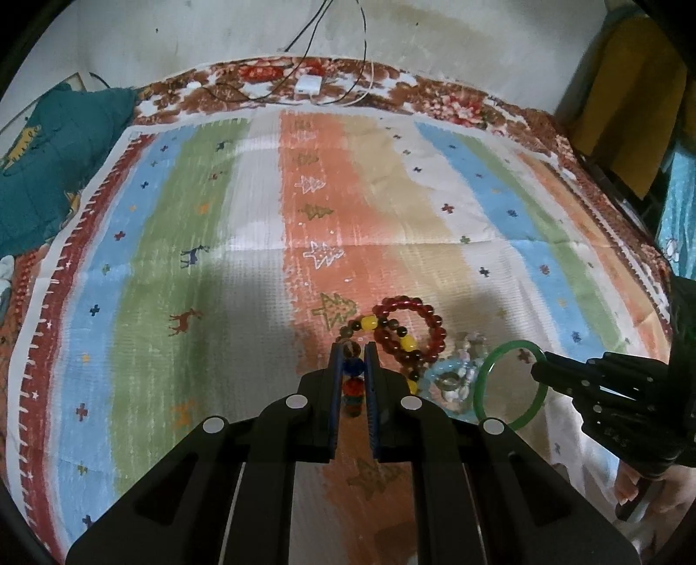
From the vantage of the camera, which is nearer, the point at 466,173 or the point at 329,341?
the point at 329,341

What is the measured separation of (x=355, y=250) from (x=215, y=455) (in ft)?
0.844

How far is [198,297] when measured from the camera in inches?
8.91

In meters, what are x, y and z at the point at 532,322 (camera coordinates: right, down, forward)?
(0.220, 0.043, 0.273)

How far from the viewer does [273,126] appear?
17.09 inches

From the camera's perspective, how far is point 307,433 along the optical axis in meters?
0.068

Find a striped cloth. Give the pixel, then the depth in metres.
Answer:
(261, 261), 0.262 metres

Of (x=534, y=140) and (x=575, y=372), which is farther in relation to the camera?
(x=534, y=140)

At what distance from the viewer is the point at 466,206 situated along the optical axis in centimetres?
38.2

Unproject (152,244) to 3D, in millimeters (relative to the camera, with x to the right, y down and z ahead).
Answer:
(-238, -52, 250)

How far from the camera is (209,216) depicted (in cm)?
28.6

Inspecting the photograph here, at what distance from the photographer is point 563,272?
34.9 cm

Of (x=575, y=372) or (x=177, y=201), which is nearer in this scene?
(x=575, y=372)

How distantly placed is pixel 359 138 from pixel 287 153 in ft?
0.488

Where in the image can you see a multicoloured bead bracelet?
(353, 376)

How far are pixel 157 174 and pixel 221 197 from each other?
0.529 ft

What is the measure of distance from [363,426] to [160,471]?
169 mm

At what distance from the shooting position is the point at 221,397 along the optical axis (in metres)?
0.180

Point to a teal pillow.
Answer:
(52,152)

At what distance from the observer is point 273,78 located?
581 millimetres
